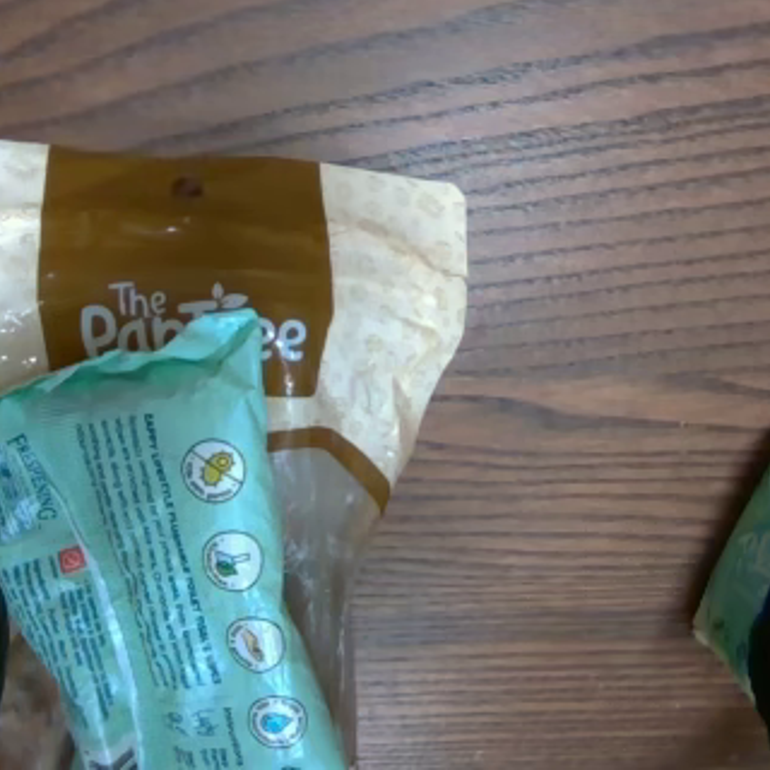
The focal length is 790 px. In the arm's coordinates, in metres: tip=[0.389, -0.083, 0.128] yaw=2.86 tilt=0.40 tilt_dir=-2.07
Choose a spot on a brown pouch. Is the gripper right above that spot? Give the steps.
Brown pouch: at (176, 287)
Spot straight below the gripper: (329, 446)
Gap right in the picture ≈ -0.036 m
Gap up in the picture ≈ 0.039 m
Picture right, in the arm's axes = (cos(yaw), sin(yaw)) = (cos(2.86), sin(2.86)) = (-0.961, 0.278)
Picture up, in the arm's axes = (-sin(yaw), cos(yaw)) = (-0.278, -0.961)
Move = gap right × picture right + gap up × picture up = -0.036 × (-0.961, 0.278) + 0.039 × (-0.278, -0.961) = (0.024, -0.047) m
Goal = tip + move = (0.389, -0.083) + (0.024, -0.047) = (0.413, -0.130) m
Distance to move = √(0.024² + (-0.047)²) = 0.053 m
Lined up (within 0.02 m)? 0.053 ≥ 0.02, so no
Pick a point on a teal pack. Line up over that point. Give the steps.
Teal pack: at (140, 554)
Spot straight below the gripper: (329, 446)
Gap right in the picture ≈ -0.040 m
Gap up in the picture ≈ -0.016 m
Picture right, in the arm's axes = (cos(yaw), sin(yaw)) = (cos(2.86), sin(2.86)) = (-0.961, 0.278)
Picture up, in the arm's axes = (-sin(yaw), cos(yaw)) = (-0.278, -0.961)
Move = gap right × picture right + gap up × picture up = -0.040 × (-0.961, 0.278) + (-0.016) × (-0.278, -0.961) = (0.043, 0.004) m
Goal = tip + move = (0.389, -0.083) + (0.043, 0.004) = (0.432, -0.079) m
Distance to move = √(0.043² + 0.004²) = 0.043 m
Lined up before moving (within 0.02 m)? 0.043 ≥ 0.02, so no
